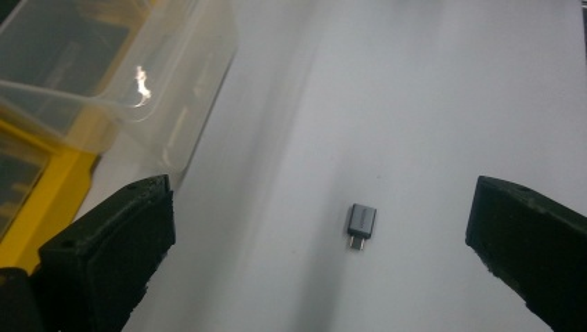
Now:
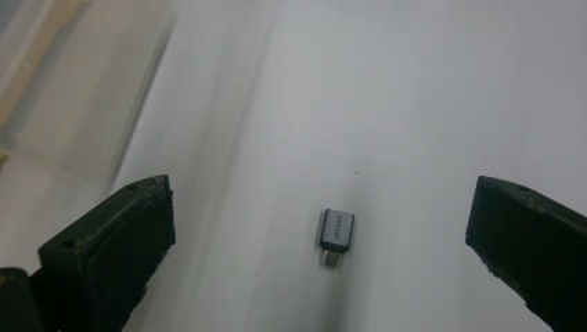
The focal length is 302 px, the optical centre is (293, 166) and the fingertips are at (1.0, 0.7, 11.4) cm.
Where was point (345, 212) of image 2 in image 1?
[369, 207]
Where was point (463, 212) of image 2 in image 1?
[465, 212]
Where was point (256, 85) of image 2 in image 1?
[300, 103]
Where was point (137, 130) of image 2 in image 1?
[204, 135]
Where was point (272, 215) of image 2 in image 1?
[309, 206]
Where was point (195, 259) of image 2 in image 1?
[247, 238]
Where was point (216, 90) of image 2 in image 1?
[267, 106]
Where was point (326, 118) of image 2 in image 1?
[356, 131]
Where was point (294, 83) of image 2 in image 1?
[330, 103]
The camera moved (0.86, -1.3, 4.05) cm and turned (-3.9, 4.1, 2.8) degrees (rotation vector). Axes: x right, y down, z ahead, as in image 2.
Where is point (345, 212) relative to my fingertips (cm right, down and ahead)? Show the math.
Same point in image 1: (369, 207)
Lens distortion: small
Without the rotation = (369, 207) rotated by (3.9, -4.1, -2.8) degrees = (347, 183)
Disparity in y = 183 - 212 = -29 px
Pixels from centre = 183 - 166 = 17 px
Depth = (focal length * move down - pixels from centre * move ahead) / disparity = (302 * (-1.3) - 17 * 4.05) / (-29) = (-392.6 - 68.85) / (-29) = -461.45 / (-29) = 15.9 cm
Right of the camera = (x - centre x) * depth / focal length = (345 - 293) * 15.9 / 302 = 2.7 cm
Down from the camera = (y - centre y) * depth / focal length = (212 - 166) * 15.9 / 302 = 2.4 cm
Offset = (right, down, depth) - fingertips = (2.7, 2.4, 15.9) - (1.0, 0.7, 11.4) = (1.7, 1.7, 4.5) cm
Is that point where the fingertips would close? no
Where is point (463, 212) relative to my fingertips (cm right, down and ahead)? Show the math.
Same point in image 1: (465, 212)
Lens distortion: small
Without the rotation = (465, 212) rotated by (3.9, -4.1, -2.8) degrees = (438, 182)
Disparity in y = 182 - 212 = -30 px
Pixels from centre = 182 - 166 = 16 px
Depth = (focal length * move down - pixels from centre * move ahead) / disparity = (302 * (-1.3) - 16 * 4.05) / (-30) = (-392.6 - 64.8) / (-30) = -457.4 / (-30) = 15.2 cm
Right of the camera = (x - centre x) * depth / focal length = (463 - 293) * 15.2 / 302 = 8.6 cm
Down from the camera = (y - centre y) * depth / focal length = (212 - 166) * 15.2 / 302 = 2.3 cm
Offset = (right, down, depth) - fingertips = (8.6, 2.3, 15.2) - (1.0, 0.7, 11.4) = (7.6, 1.6, 3.8) cm
Is that point where the fingertips would close? no
